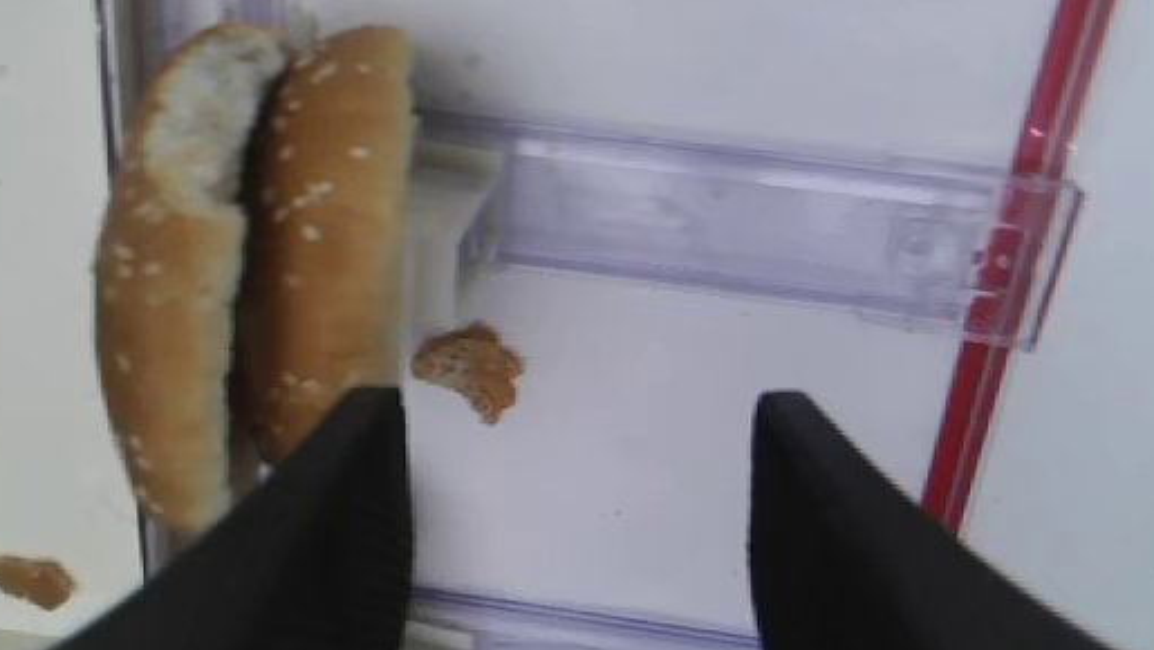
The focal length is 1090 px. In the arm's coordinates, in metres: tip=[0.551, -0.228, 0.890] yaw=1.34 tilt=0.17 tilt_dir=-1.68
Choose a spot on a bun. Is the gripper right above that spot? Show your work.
Bun: pixel (175, 229)
Spot straight below the gripper: (675, 115)
Error right in the image ~ -0.060 m
Error up in the image ~ 0.012 m (measured parallel to the ground, though from here the point appears below the landing spot)
Image right, in the arm's axes = (cos(yaw), sin(yaw)) = (cos(1.34), sin(1.34)) = (0.229, 0.973)
Image up, in the arm's axes = (-sin(yaw), cos(yaw)) = (-0.973, 0.229)
Move = error right * image right + error up * image up = -0.060 * (0.229, 0.973) + 0.012 * (-0.973, 0.229) = (-0.025, -0.056) m
New position = tip + move = (0.551, -0.228) + (-0.025, -0.056) = (0.526, -0.284) m
Length of the move = sqrt((-0.025)**2 + (-0.056)**2) = 0.061 m
Lined up (within 0.02 m)? 0.061 >= 0.02, so no
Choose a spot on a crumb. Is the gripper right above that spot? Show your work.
Crumb: pixel (469, 359)
Spot straight below the gripper: (675, 115)
Error right in the image ~ -0.045 m
Error up in the image ~ -0.062 m
Image right, in the arm's axes = (cos(yaw), sin(yaw)) = (cos(1.34), sin(1.34)) = (0.229, 0.973)
Image up, in the arm's axes = (-sin(yaw), cos(yaw)) = (-0.973, 0.229)
Move = error right * image right + error up * image up = -0.045 * (0.229, 0.973) + (-0.062) * (-0.973, 0.229) = (0.050, -0.058) m
New position = tip + move = (0.551, -0.228) + (0.050, -0.058) = (0.601, -0.286) m
Length of the move = sqrt(0.050**2 + (-0.058)**2) = 0.077 m
Lined up (within 0.02 m)? 0.077 >= 0.02, so no
